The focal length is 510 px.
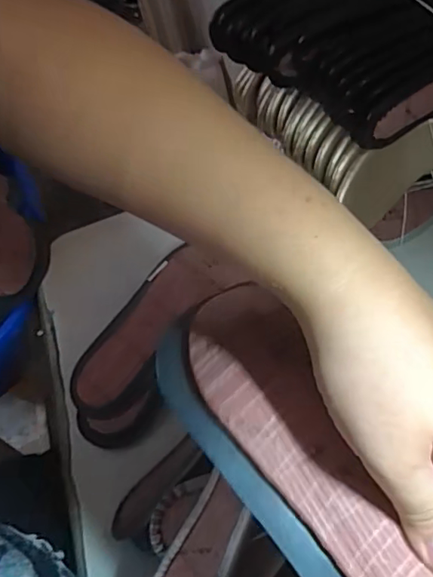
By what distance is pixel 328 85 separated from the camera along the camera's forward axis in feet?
1.178

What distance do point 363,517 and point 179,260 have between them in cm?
35.4

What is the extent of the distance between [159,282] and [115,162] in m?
0.310

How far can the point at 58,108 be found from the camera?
217mm

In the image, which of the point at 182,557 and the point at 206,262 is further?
the point at 206,262

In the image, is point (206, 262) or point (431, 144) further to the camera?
point (206, 262)

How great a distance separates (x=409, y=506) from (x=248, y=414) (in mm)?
75

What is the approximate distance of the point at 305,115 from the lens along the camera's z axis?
40.7cm

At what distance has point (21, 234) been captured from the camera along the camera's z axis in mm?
622

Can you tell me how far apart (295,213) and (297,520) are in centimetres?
12.4

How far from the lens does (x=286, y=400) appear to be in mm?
229

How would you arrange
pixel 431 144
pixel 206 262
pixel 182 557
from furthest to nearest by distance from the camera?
pixel 206 262, pixel 431 144, pixel 182 557

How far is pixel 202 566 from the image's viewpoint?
32.9 centimetres

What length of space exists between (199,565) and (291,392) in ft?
0.527

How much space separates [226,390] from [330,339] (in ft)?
0.233

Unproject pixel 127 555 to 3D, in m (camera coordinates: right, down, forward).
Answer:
(-0.059, 0.196, 0.427)

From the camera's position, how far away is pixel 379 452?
181mm

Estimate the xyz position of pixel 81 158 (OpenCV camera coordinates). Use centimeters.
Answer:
(-5.5, -5.7, 23.2)

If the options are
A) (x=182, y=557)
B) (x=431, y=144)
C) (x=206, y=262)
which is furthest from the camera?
(x=206, y=262)

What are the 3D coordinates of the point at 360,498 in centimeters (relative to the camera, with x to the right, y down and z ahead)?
(6.0, 8.5, 21.1)

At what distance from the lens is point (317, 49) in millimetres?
351

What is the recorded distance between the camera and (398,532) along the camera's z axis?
20.4 cm
